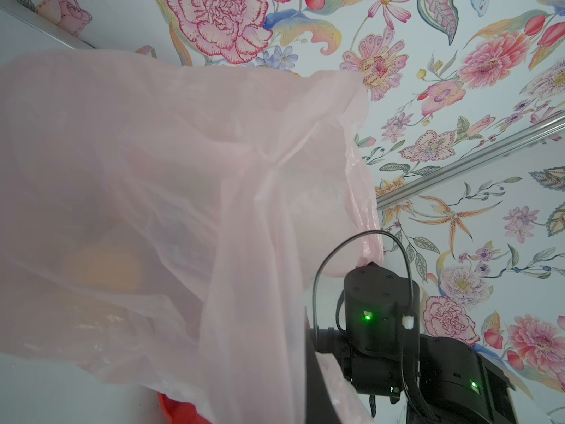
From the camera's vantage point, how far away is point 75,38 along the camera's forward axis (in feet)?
1.22

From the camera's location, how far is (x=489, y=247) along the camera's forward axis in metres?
0.66

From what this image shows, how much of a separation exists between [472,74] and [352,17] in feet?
1.06

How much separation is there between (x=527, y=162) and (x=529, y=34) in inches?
14.42

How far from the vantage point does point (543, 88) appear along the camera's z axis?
0.53 metres

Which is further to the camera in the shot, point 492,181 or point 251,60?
point 492,181

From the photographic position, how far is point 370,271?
240mm

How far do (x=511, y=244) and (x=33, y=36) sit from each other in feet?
3.47

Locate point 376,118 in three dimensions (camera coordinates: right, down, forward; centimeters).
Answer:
(24.2, -22.6, 59.0)

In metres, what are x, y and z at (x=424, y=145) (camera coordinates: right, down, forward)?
(0.427, -0.188, 0.683)

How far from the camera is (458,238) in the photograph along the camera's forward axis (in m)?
0.72

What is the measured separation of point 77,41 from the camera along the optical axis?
1.218ft

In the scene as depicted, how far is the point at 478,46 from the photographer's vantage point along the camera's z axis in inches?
17.60

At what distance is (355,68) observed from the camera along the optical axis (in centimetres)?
47.2

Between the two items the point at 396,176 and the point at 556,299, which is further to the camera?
the point at 396,176

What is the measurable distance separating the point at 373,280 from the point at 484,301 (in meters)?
0.66

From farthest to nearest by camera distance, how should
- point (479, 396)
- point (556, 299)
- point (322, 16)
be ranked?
point (556, 299), point (322, 16), point (479, 396)

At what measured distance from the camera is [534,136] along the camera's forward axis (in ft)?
2.08

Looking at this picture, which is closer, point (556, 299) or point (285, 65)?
point (285, 65)

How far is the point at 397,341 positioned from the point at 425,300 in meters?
0.66

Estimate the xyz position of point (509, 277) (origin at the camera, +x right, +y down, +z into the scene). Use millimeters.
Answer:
(621, 168, 615)

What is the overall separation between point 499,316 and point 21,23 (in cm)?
108.9

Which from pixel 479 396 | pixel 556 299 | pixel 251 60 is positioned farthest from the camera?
pixel 556 299
